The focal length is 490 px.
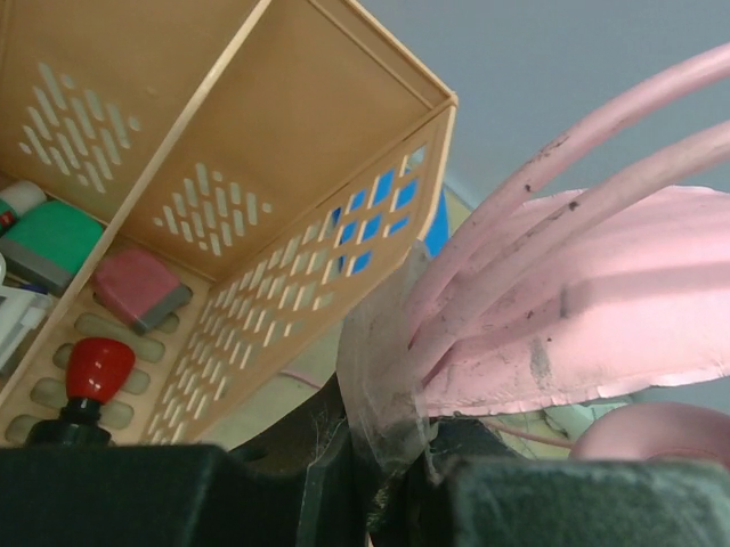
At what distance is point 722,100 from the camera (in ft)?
1.60

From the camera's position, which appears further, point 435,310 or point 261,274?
point 261,274

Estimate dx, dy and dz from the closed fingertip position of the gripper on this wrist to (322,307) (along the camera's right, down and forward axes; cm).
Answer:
(-2.6, -1.2, 5.9)

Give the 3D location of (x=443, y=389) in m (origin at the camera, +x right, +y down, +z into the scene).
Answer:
(0.014, 0.021, 0.086)

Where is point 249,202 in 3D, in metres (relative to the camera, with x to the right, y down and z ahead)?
(-0.068, -0.042, 0.301)

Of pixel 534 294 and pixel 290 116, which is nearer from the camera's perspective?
pixel 534 294

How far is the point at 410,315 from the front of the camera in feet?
0.29

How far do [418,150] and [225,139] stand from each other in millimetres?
103

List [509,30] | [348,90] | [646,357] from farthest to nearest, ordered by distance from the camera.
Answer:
1. [509,30]
2. [348,90]
3. [646,357]

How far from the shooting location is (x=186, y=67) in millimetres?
229

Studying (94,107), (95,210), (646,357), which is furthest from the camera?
(95,210)

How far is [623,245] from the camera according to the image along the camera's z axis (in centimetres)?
8.7

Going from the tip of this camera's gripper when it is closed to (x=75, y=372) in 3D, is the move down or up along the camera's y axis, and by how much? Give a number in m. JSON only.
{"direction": "down", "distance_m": 0.033}

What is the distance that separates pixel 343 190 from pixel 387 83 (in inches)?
2.64

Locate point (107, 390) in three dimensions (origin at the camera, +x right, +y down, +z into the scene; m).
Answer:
(-0.156, 0.072, 0.316)

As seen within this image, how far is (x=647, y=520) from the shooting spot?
2.8cm

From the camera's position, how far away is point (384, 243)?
0.19 metres

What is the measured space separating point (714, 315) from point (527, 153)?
56.4 centimetres

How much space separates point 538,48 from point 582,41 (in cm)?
4.3

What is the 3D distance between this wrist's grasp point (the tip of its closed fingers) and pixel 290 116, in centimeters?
14.3

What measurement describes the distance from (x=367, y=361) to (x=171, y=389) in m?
0.29

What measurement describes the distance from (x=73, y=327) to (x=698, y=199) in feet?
1.17

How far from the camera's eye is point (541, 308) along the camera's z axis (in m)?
0.09

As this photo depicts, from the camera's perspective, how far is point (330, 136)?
0.24 meters

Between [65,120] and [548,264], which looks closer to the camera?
[548,264]

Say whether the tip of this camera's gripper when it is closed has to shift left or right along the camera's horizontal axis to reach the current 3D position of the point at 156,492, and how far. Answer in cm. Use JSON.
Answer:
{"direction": "left", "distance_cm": 2.3}

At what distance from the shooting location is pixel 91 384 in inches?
12.18
